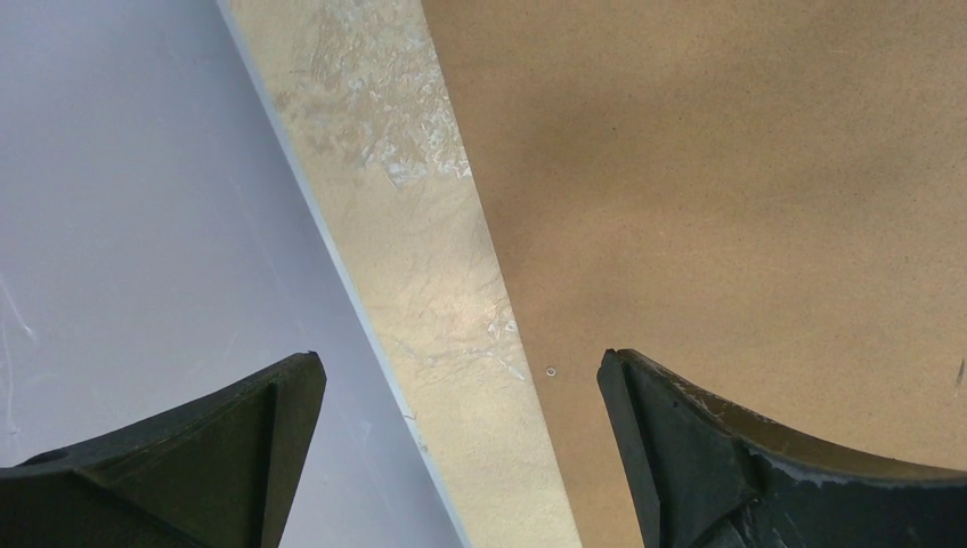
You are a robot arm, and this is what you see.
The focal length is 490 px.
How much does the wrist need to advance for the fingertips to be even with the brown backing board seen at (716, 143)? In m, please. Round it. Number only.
0.08

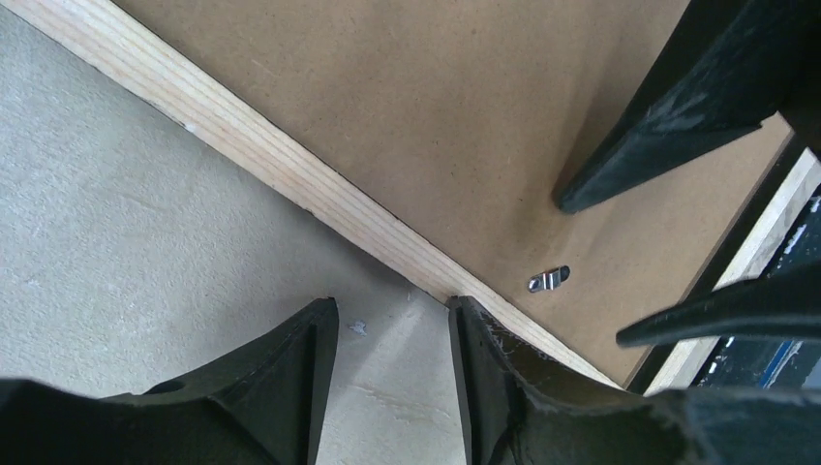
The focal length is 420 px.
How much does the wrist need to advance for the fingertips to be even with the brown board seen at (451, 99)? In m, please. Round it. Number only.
0.05

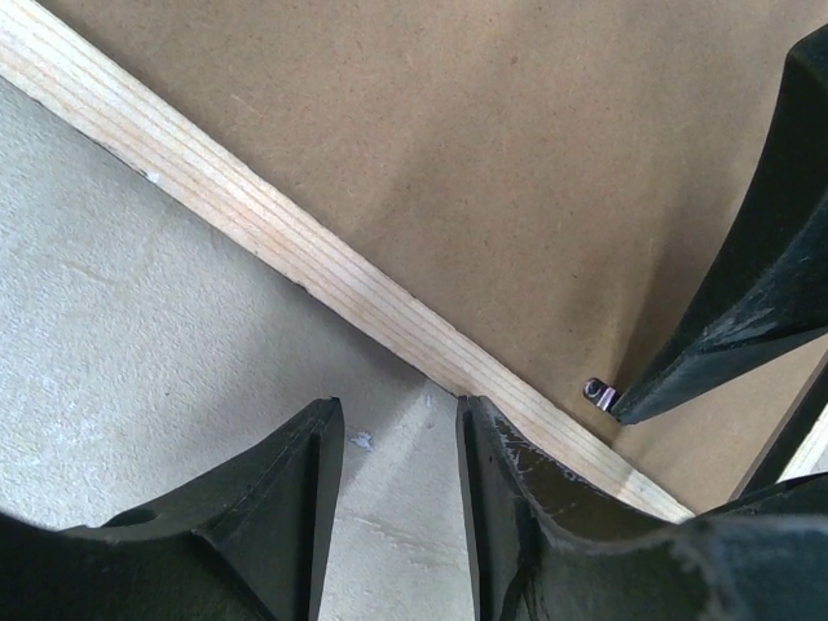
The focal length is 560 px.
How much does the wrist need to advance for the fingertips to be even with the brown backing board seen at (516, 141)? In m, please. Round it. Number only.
0.05

